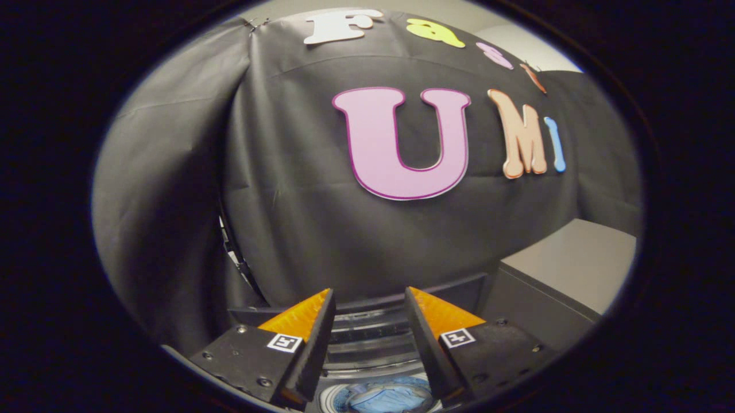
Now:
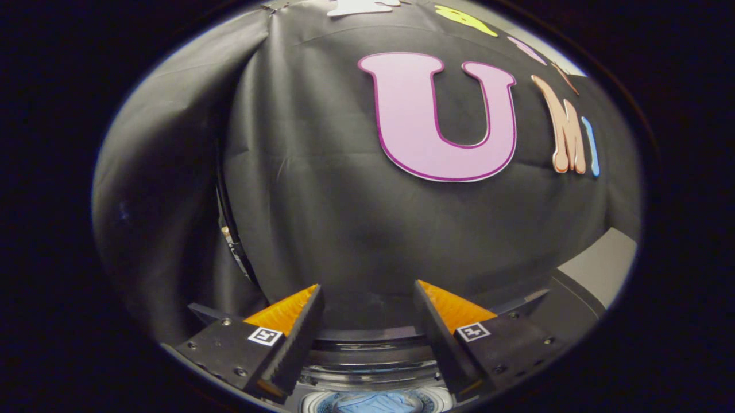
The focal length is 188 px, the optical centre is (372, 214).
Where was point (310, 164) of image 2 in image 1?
[299, 194]
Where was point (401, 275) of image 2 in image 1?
[381, 278]
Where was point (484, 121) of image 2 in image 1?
[438, 145]
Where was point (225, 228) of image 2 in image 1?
[231, 252]
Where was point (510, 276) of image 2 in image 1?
[480, 272]
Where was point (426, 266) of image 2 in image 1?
[403, 270]
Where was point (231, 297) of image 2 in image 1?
[242, 307]
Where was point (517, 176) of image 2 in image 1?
[471, 187]
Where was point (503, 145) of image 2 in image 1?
[456, 165]
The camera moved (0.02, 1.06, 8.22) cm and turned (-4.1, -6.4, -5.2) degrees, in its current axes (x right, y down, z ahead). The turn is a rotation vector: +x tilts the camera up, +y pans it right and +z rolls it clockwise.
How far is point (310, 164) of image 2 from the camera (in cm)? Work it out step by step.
In image 1: (299, 194)
Lens distortion: too large to triangulate
Estimated depth ≈ 29.7 cm
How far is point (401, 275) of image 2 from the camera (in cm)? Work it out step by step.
In image 1: (381, 278)
Lens distortion: too large to triangulate
Estimated depth ≈ 35.4 cm
